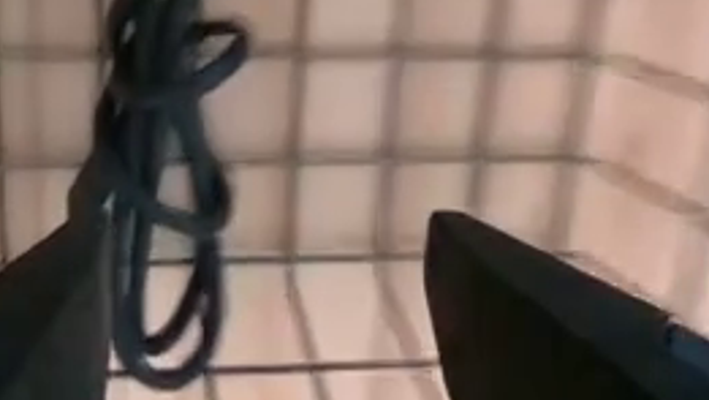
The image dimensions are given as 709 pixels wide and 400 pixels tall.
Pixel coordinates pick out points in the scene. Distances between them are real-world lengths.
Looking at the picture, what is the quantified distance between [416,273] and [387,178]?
1.23 inches

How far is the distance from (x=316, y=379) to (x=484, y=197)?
0.234ft

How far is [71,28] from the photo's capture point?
7.94 inches

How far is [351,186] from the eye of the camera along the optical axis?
0.241 m

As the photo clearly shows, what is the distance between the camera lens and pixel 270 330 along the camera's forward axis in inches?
9.98

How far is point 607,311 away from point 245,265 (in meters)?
0.167

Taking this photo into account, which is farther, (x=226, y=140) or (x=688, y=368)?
(x=226, y=140)

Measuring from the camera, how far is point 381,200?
0.245 meters

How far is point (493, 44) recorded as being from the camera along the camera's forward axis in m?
0.234

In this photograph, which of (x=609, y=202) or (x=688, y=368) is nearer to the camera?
(x=688, y=368)

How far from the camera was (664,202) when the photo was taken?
0.267 metres

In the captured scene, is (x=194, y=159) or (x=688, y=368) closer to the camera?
(x=688, y=368)

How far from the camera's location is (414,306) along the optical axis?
0.862 feet

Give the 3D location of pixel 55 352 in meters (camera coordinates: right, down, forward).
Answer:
(-0.025, 0.013, 0.073)

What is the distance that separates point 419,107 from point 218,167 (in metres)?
0.056

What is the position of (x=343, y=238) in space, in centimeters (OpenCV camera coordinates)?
(-0.4, 1.0, 24.7)

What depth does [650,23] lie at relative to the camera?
0.242 meters
